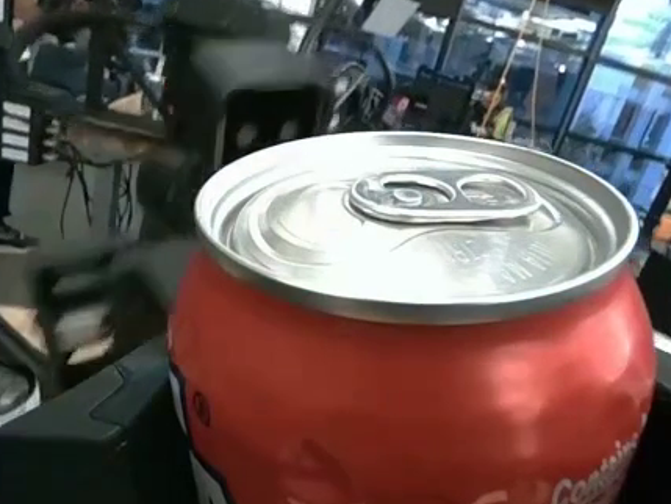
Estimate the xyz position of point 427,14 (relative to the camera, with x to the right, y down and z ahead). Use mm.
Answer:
(725, -1854, 3902)

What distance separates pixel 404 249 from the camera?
70 mm

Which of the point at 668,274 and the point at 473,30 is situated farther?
the point at 473,30

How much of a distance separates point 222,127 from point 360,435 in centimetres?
15.3

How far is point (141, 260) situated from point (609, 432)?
0.138m

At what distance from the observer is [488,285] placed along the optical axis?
0.064m

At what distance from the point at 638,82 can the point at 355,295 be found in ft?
16.882

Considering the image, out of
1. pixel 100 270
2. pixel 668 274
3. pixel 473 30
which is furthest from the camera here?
pixel 473 30

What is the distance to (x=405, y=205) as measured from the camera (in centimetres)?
7.8

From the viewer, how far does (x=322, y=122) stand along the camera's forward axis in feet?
0.698

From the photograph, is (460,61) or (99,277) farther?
(460,61)

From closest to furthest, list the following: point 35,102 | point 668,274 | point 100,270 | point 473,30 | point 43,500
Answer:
point 43,500 < point 100,270 < point 35,102 < point 668,274 < point 473,30

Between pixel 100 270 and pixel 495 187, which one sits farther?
pixel 100 270

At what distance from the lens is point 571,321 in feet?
0.204

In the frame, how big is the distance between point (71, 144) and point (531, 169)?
5.386 ft

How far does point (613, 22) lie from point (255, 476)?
5047 mm

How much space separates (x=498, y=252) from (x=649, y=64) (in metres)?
5.159

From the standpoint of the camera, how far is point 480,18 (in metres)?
4.115

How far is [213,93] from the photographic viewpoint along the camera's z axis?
184 millimetres

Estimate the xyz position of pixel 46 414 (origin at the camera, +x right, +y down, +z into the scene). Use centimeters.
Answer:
(-3.5, 2.0, 6.3)

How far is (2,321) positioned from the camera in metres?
0.423

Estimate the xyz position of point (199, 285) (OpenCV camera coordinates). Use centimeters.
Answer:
(-1.9, 0.5, 7.1)

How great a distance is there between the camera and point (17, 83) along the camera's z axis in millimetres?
1422
